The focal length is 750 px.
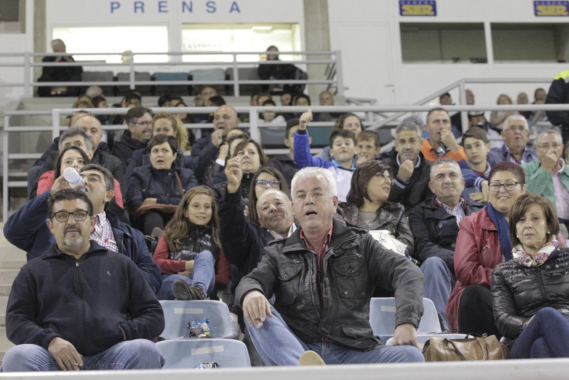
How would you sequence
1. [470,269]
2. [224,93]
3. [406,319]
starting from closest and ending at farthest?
1. [406,319]
2. [470,269]
3. [224,93]

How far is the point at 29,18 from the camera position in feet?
35.9

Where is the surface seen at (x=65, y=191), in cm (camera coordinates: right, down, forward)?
(-99, 1, 340)

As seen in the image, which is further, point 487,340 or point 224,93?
point 224,93

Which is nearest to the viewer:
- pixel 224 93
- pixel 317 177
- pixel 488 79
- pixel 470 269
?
pixel 317 177

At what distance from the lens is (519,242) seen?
3.78m

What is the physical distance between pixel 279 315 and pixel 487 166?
3.34 meters

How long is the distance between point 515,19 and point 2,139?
7.99m

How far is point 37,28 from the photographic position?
11.0 meters

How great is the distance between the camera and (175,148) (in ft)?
18.2

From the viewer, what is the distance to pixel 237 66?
402 inches

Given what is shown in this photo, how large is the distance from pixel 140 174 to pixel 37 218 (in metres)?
1.65

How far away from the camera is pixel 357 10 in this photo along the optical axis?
11625 mm

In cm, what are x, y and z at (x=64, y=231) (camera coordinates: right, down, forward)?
(-97, 18, 332)

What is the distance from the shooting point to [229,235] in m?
4.03

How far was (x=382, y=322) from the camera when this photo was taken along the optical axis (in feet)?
12.5

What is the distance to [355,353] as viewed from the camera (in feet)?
10.1

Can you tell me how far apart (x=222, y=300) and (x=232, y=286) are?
0.91 feet

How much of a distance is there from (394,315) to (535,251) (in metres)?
0.76

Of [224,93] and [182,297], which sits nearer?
[182,297]

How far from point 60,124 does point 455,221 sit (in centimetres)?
529

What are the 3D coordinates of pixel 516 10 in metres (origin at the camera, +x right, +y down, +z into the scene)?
(3.68, -2.85, 12.00)

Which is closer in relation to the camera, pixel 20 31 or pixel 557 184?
pixel 557 184
